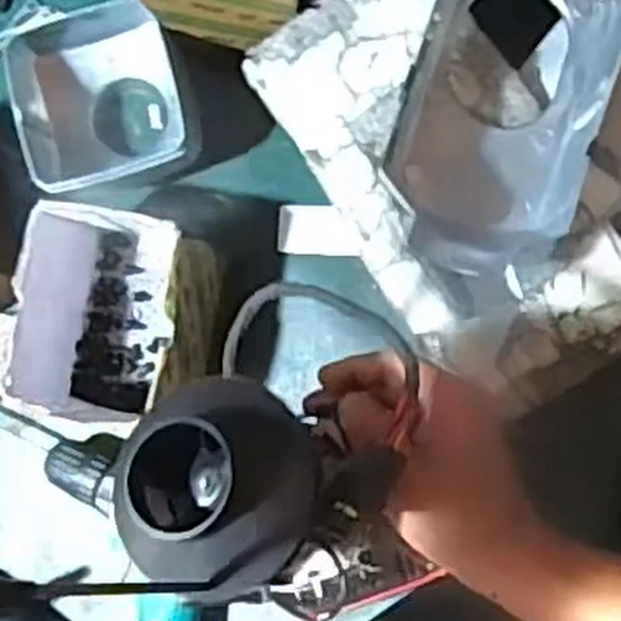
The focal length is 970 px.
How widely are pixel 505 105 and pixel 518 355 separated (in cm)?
16.5

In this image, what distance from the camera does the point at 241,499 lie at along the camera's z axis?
423 mm

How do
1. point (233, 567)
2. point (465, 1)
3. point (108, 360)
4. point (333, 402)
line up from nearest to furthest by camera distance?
point (233, 567) → point (333, 402) → point (465, 1) → point (108, 360)

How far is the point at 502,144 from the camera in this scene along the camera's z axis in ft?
2.08

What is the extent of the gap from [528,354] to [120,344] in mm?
314

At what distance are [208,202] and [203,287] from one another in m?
0.07

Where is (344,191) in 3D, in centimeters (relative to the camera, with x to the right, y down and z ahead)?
(2.4, -8.1, 66.0)

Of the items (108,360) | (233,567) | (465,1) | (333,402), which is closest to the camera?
(233,567)

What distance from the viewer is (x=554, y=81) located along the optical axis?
2.107ft

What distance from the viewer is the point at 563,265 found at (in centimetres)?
62.2

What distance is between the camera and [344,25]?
66.6cm

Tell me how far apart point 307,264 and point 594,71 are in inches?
9.71

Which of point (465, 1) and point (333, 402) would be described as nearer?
point (333, 402)

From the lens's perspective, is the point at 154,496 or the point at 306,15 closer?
the point at 154,496

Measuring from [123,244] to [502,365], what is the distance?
31.6cm

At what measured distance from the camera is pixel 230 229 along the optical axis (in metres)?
0.73

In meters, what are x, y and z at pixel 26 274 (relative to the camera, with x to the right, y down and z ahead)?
(-0.193, -0.024, 0.681)

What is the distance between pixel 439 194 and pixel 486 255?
64 mm

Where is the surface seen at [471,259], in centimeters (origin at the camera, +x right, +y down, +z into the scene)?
(9.8, -3.1, 58.3)

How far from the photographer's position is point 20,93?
717mm

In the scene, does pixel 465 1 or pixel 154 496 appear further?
pixel 465 1

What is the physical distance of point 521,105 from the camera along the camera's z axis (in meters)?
0.64

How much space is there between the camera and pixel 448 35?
2.088 feet
